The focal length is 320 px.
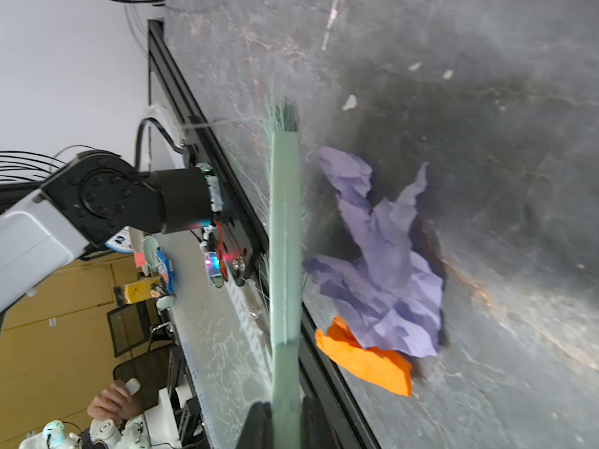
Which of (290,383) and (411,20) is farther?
(411,20)

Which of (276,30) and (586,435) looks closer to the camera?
(586,435)

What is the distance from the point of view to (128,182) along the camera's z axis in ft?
0.887

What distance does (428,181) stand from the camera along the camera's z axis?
148mm

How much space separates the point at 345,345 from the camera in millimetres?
186

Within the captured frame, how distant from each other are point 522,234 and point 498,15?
0.242 feet

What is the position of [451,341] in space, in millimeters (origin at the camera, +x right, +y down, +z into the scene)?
(71, 52, 150)

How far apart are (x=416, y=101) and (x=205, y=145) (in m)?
0.265

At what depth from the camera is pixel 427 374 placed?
16.4cm

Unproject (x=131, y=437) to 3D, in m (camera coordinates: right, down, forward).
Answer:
(-0.420, 0.499, 0.747)

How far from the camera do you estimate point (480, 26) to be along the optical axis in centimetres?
12.3

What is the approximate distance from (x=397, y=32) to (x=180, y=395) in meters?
0.772

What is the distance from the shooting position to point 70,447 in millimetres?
624

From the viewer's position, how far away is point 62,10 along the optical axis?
16.86 inches

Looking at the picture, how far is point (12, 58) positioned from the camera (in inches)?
17.16

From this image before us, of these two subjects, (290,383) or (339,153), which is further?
(339,153)

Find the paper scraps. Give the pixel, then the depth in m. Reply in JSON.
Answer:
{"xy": [380, 268], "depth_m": 0.178}

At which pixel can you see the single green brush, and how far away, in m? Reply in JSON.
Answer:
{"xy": [285, 249], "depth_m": 0.093}

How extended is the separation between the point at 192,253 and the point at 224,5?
318 millimetres
